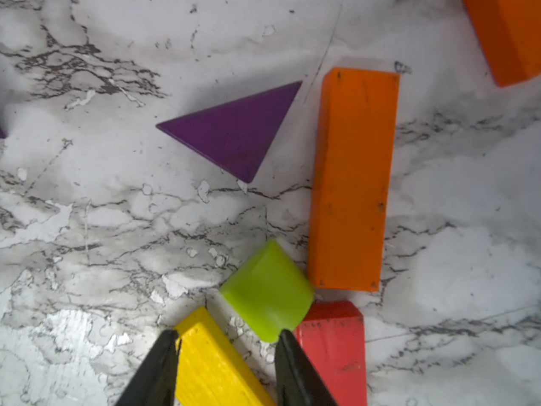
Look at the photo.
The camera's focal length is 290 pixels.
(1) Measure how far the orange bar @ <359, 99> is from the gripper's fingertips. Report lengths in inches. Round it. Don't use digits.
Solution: four inches
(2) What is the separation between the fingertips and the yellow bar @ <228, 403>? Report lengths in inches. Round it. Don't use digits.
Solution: two inches
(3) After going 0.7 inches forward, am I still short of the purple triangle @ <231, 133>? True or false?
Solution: true
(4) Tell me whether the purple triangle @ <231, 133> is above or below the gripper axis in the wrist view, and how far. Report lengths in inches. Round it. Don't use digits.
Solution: two inches up
